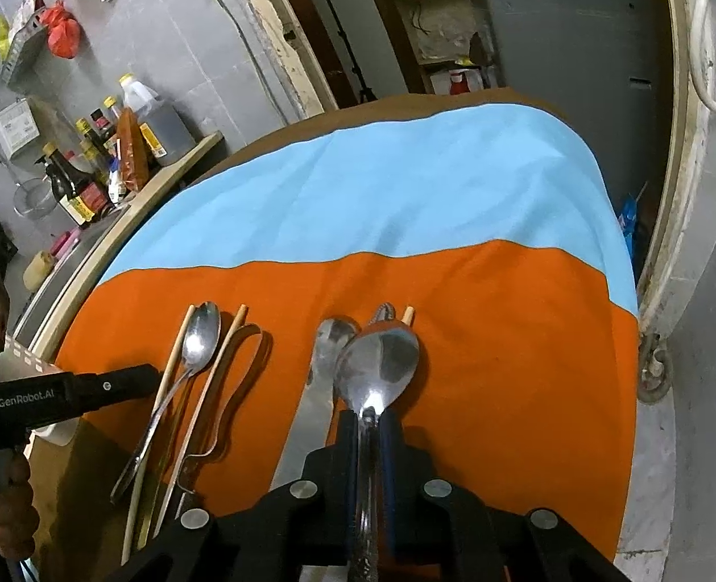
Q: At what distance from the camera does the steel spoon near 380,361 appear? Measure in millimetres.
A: 125 millimetres
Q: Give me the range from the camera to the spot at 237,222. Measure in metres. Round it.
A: 0.28 metres
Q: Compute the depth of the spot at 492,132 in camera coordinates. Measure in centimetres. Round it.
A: 22 centimetres
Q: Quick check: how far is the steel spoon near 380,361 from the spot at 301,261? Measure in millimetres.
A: 111 millimetres
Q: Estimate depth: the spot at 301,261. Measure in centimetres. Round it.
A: 22 centimetres
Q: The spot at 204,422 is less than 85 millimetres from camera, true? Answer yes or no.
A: no
